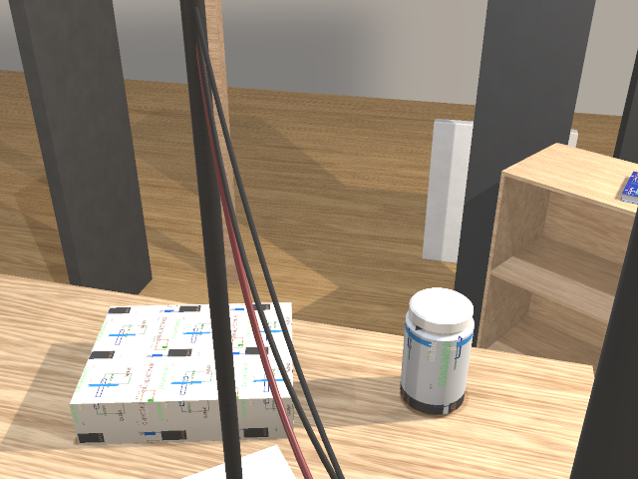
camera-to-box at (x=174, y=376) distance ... 0.66m
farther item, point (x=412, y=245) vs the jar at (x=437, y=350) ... Point (x=412, y=245)
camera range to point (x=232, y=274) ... 2.62m
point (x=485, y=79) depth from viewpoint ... 1.78m
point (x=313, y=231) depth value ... 3.04m
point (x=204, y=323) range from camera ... 0.74m
